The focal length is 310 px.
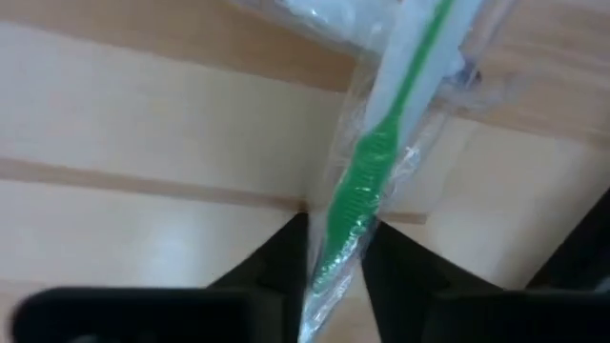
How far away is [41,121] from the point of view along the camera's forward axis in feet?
0.258

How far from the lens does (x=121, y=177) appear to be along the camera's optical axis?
3.55 inches

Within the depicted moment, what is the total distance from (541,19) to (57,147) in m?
0.134

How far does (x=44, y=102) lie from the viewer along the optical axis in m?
0.076

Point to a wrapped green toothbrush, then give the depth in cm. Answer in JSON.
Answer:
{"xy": [367, 166], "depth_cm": 8.0}

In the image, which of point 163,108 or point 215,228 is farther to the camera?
point 215,228

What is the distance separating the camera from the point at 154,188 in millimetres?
93

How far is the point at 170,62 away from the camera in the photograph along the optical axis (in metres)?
0.075

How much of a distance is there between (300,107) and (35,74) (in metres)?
0.064

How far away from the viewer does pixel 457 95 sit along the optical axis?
8.6 centimetres

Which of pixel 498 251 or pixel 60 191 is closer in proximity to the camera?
pixel 60 191

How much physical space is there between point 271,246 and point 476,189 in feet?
0.257

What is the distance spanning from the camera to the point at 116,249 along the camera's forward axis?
0.104 m

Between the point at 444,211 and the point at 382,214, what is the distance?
0.080 feet

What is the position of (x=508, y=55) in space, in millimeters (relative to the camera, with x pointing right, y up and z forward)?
(57, 33, 86)

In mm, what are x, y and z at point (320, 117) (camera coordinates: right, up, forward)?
(4, 16, 88)

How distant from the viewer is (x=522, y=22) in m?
0.082

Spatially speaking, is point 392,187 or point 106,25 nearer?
point 106,25
